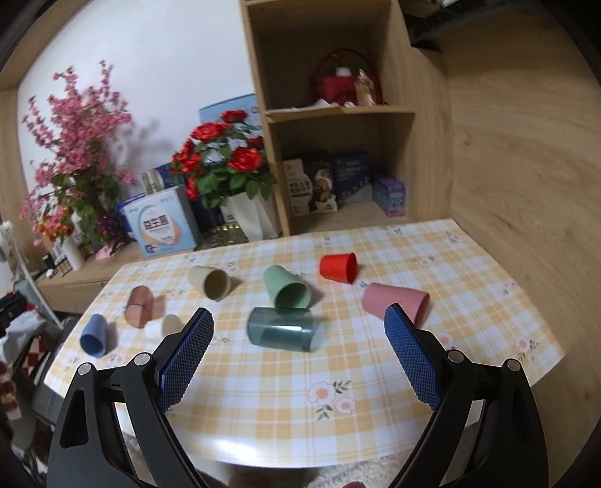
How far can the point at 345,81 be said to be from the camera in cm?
61.3

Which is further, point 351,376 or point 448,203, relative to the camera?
point 448,203

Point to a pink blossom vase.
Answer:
(71, 247)

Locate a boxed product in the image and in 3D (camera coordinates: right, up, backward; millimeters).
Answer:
[161,226], at (-507, 84, -766)

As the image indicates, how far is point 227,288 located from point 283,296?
5.47 inches

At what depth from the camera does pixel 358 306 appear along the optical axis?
414 millimetres

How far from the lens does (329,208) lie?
2.838 ft

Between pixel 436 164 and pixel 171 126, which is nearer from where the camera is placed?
pixel 436 164

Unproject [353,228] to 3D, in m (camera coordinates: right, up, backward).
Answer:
(0.184, 0.066, -0.736)

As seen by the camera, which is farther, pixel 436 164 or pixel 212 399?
pixel 436 164

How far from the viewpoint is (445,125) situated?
1.643 ft

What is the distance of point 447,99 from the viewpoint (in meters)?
0.46

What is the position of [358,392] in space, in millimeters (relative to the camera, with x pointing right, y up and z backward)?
(85, -198, -269)

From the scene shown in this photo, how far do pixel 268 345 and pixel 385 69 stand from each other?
2.833 feet

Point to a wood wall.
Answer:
[525,188]

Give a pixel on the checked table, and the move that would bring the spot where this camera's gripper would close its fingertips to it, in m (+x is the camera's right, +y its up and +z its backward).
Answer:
(375, 360), offset (0.118, -0.131, -0.180)

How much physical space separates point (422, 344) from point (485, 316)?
0.39 m

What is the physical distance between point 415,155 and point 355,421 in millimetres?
666

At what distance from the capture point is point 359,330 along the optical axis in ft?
1.20

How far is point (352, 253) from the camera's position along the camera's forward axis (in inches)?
18.55

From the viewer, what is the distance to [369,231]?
654 millimetres
